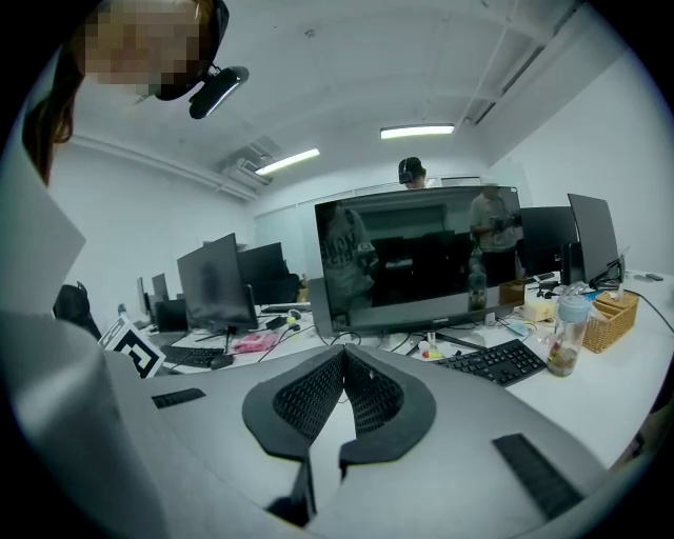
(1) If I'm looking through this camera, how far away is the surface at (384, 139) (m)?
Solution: Roughly 2.71 meters.
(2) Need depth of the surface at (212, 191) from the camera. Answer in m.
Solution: Roughly 2.74 meters.
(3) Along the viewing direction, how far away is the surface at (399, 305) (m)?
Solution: Roughly 0.40 meters.
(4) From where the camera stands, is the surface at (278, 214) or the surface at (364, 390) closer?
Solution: The surface at (364, 390).
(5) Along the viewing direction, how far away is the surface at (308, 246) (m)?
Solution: Roughly 3.34 meters.
